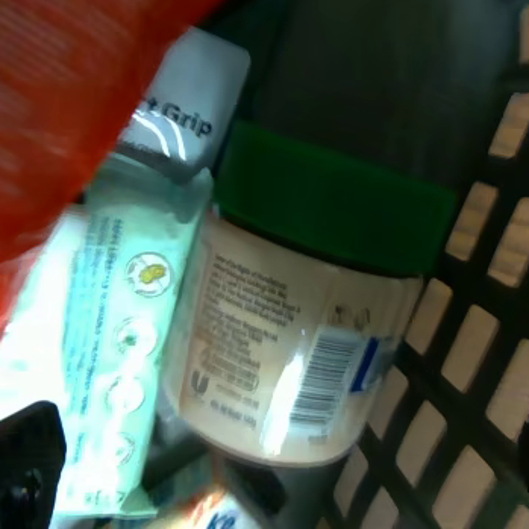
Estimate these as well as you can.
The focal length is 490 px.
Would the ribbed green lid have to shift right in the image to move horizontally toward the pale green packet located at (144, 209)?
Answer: No.
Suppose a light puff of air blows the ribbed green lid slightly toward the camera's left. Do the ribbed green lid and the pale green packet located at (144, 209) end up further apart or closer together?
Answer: Closer together.
